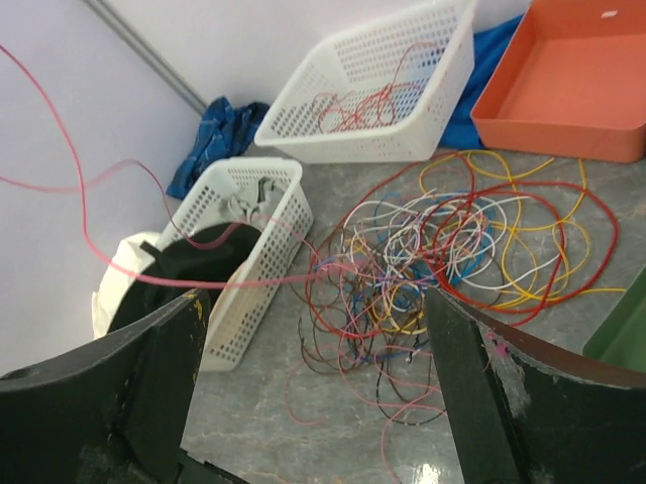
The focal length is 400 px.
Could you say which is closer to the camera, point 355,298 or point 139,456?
point 139,456

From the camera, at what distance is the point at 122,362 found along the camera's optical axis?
0.278 feet

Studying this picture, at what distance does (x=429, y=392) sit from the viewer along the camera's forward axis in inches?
16.22

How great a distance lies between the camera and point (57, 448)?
0.209 ft

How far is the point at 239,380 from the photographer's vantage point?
1.852 ft

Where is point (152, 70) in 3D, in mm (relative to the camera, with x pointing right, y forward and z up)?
(-405, 942, 416)

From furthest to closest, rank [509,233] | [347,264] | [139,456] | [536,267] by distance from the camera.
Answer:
[347,264], [509,233], [536,267], [139,456]

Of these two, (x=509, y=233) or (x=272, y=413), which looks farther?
(x=272, y=413)

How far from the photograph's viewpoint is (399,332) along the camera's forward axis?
1.511 ft

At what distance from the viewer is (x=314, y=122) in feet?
2.515

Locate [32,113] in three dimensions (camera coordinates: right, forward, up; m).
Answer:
(-0.556, 0.752, 0.250)

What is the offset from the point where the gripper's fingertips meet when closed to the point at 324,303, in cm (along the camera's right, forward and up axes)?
(0.7, 40.4, -6.3)

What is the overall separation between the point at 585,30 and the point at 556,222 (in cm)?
28.6

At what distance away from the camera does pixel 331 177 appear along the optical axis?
69.0 cm

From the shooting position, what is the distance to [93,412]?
0.073 metres

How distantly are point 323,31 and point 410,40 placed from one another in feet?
0.604

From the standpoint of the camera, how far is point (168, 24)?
33.23 inches

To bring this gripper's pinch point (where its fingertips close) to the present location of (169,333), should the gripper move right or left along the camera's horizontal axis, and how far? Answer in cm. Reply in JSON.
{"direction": "left", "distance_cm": 4.1}

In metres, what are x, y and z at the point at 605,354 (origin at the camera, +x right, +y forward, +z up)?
(0.251, 0.345, -0.099)

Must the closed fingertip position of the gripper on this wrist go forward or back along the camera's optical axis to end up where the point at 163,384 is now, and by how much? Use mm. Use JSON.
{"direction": "back", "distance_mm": 43}

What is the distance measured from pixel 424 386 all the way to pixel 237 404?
26.8 cm

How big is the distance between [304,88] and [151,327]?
2.374 feet

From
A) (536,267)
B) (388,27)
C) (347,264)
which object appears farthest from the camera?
(388,27)

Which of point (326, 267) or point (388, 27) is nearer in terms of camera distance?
point (326, 267)

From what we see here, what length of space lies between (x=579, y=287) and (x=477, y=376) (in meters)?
0.358

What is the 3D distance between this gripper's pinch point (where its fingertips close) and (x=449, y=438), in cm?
31.5

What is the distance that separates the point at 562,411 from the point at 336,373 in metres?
0.440
